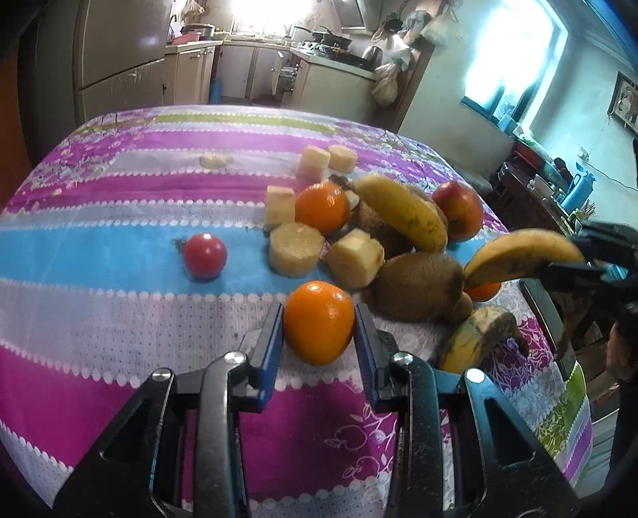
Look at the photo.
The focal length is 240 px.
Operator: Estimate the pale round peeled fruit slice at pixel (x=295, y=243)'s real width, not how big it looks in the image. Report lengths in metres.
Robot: Probably around 0.033 metres.
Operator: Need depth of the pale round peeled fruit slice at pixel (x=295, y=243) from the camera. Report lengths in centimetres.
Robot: Roughly 15.7 centimetres.
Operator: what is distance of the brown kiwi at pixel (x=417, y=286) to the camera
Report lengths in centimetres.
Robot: 14.1 centimetres from the camera.
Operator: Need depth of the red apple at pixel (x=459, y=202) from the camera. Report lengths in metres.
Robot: The depth is 0.211 metres.
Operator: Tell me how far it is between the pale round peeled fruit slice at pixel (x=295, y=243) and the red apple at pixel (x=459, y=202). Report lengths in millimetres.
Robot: It's about 173 millimetres.
